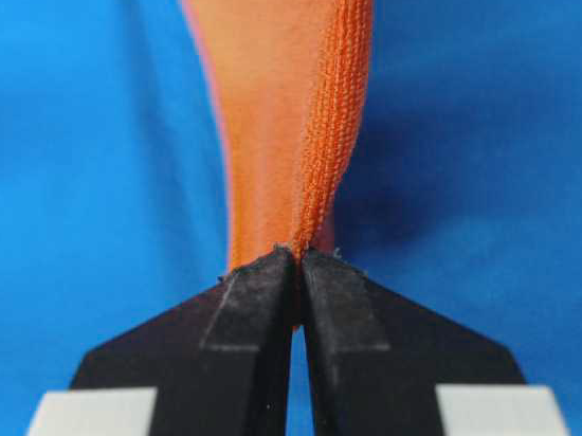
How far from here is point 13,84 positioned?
1.043 feet

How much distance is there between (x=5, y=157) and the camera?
31.3 centimetres

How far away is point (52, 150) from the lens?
1.019 feet

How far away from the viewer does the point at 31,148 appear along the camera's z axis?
0.312 meters

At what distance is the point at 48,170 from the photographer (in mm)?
309

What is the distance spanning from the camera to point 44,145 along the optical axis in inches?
12.26

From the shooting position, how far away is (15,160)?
0.312 meters

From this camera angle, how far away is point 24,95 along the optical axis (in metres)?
0.316
